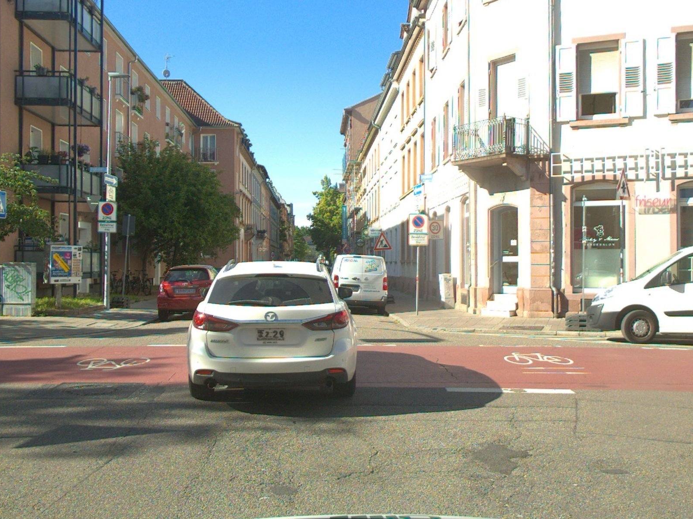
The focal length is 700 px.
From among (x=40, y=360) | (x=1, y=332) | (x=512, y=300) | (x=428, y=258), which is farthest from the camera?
(x=428, y=258)

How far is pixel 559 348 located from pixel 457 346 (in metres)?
1.73

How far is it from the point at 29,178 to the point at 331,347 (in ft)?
52.1

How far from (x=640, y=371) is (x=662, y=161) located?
399 inches

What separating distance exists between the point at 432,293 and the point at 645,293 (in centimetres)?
1543

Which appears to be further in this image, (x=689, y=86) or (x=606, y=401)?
(x=689, y=86)

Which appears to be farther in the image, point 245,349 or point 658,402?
point 658,402

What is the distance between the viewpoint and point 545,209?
19014mm

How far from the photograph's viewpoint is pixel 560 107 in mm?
18909

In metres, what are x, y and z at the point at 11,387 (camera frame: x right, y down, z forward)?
(-3.90, 1.42, 8.18)

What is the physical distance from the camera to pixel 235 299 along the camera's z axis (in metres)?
7.35

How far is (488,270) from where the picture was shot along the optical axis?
20.5 m

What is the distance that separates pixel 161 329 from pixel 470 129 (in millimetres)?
9894

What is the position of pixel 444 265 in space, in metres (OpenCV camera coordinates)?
(3.70, 0.21, 26.48)

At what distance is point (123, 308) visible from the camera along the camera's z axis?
2289cm

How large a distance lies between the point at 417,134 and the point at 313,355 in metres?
27.5

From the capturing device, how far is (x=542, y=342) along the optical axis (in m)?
13.2

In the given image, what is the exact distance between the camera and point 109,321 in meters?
18.9

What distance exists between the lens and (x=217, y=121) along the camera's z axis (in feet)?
194

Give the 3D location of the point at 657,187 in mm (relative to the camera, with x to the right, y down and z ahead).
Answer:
(8075, -1769, 18121)

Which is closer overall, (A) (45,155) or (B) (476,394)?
(B) (476,394)

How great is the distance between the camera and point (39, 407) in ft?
23.6

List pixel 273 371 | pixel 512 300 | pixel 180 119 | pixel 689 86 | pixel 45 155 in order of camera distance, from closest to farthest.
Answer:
pixel 273 371
pixel 689 86
pixel 512 300
pixel 45 155
pixel 180 119
